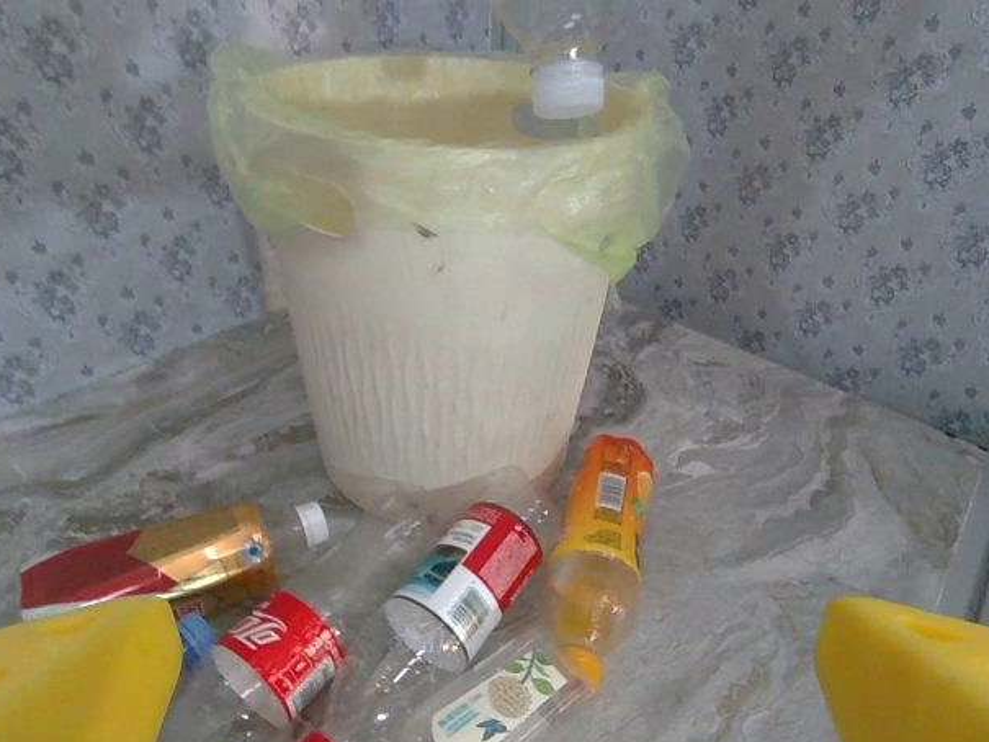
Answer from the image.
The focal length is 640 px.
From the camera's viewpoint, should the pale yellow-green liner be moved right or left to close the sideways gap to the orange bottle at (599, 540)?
right
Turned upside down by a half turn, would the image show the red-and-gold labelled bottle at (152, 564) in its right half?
yes
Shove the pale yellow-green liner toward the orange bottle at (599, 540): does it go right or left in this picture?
right
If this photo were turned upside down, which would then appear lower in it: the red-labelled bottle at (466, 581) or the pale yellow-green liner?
the pale yellow-green liner
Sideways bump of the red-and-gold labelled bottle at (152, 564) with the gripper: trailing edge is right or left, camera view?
right
